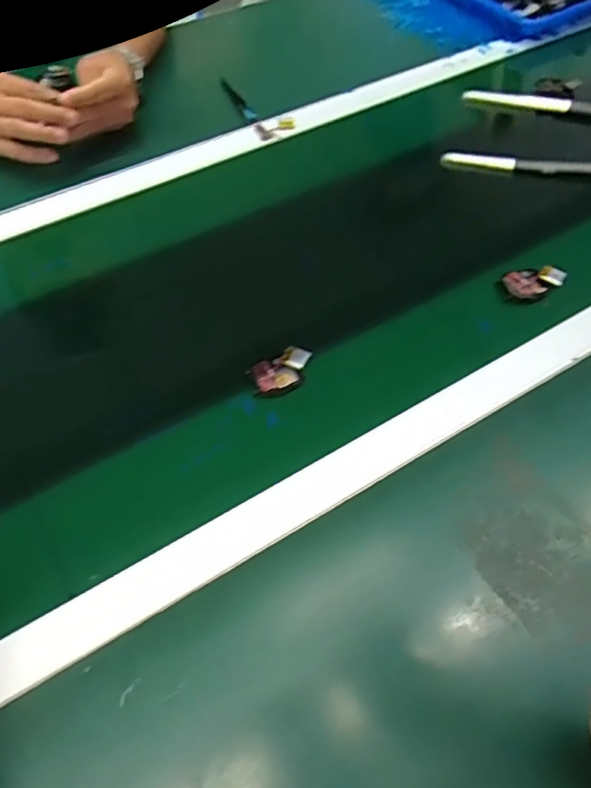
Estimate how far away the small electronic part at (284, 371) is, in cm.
50.0
